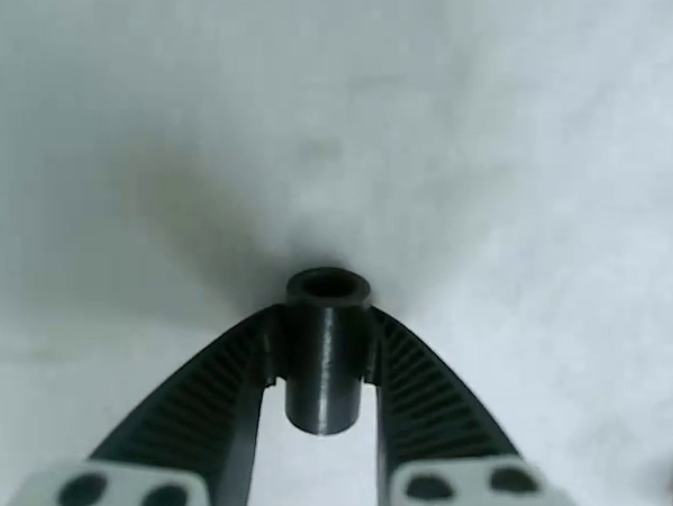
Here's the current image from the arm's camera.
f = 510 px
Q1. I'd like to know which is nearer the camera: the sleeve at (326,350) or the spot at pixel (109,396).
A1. Pretty sure it's the sleeve at (326,350).

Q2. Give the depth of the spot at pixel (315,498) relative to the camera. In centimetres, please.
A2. About 19.6 centimetres.

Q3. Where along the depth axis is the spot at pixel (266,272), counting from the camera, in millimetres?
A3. The depth is 158 millimetres.

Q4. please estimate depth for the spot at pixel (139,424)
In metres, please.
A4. That's 0.093 metres.

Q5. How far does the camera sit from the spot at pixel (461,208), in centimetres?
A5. 14.9 centimetres.

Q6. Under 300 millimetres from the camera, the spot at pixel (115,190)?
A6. yes

